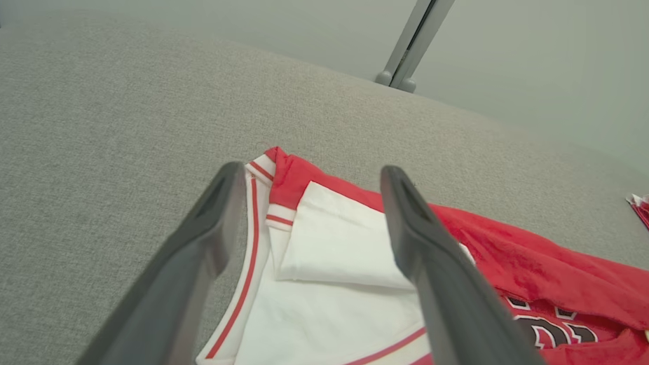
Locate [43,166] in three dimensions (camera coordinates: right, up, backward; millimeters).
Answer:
(-209, 11, -236)

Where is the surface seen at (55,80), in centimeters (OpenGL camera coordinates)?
(-25.8, 9.7, -29.8)

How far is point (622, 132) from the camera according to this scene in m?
1.016

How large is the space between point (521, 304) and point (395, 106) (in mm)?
282

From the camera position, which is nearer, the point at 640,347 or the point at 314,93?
the point at 640,347

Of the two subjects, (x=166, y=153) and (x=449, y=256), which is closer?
(x=449, y=256)

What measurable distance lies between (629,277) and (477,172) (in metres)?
0.177

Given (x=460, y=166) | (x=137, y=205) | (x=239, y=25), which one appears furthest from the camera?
(x=239, y=25)

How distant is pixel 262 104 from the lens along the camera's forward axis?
0.368 m

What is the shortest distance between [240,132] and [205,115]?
4.0 centimetres

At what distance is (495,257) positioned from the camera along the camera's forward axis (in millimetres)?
303

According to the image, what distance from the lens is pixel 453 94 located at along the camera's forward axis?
946 millimetres

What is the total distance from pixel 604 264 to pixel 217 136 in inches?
15.93

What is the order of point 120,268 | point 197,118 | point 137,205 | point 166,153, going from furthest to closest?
1. point 197,118
2. point 166,153
3. point 137,205
4. point 120,268

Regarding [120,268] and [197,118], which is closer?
[120,268]

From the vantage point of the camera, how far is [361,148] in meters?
0.368

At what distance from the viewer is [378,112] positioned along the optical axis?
1.439ft

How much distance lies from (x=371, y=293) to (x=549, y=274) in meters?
0.162

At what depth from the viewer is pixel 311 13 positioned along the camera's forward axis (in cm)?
78.1

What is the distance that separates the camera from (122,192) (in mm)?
244

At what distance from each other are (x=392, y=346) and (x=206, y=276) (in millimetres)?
193

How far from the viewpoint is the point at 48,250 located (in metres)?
0.203

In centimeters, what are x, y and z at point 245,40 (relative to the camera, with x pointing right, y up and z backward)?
(-19.7, 35.9, -82.1)
